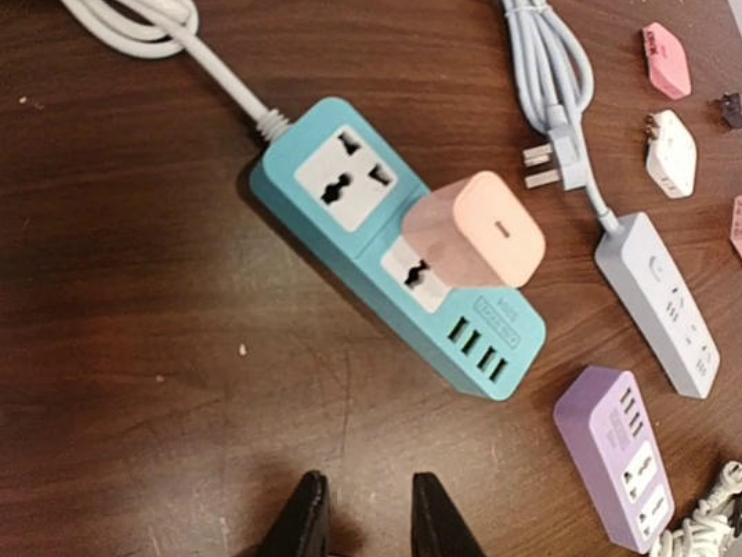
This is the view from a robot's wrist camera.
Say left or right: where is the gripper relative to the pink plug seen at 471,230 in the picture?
Left.
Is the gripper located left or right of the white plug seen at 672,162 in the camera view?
Left.
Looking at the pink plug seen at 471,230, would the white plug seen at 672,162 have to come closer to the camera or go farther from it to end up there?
Closer.
